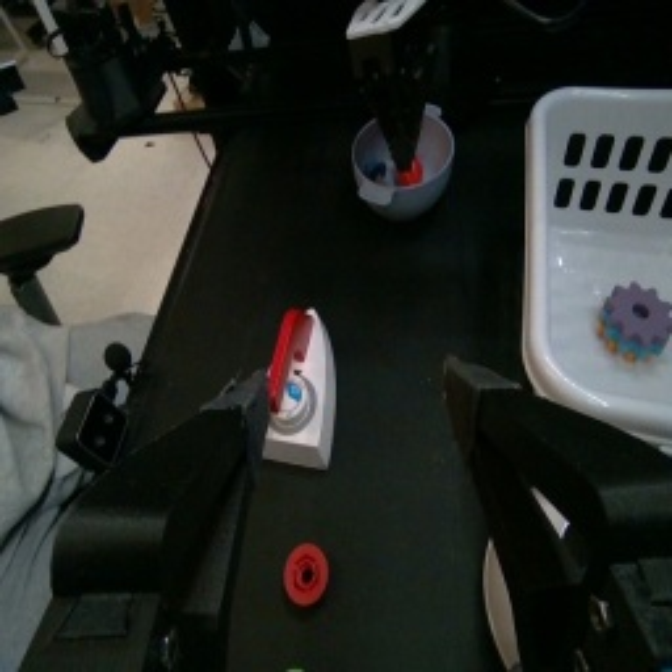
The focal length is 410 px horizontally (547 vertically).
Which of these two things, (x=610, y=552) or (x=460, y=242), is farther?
(x=460, y=242)

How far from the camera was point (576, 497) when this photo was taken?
7.8cm

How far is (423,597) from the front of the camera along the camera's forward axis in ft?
0.975

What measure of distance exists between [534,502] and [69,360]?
546 mm

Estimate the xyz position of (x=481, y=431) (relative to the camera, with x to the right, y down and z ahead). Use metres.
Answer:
(0.041, 0.021, 0.119)

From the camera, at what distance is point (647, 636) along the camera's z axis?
63mm

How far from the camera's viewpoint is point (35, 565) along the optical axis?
0.393 m

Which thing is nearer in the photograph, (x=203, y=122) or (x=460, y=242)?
(x=460, y=242)

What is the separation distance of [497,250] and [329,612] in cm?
33.4

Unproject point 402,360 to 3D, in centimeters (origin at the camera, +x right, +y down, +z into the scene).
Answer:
(6.3, 2.0, 40.3)

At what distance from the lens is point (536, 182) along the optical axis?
1.129 feet

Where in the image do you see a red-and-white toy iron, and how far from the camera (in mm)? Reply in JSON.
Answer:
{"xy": [297, 397], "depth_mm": 346}

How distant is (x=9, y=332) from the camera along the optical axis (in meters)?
0.491

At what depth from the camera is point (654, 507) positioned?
0.072 meters

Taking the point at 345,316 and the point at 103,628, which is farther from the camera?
the point at 345,316

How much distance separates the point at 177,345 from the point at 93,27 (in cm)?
35.6

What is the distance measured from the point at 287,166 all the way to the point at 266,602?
0.439 metres

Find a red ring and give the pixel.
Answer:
[313, 570]

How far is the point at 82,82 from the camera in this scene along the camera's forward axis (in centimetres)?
56.0
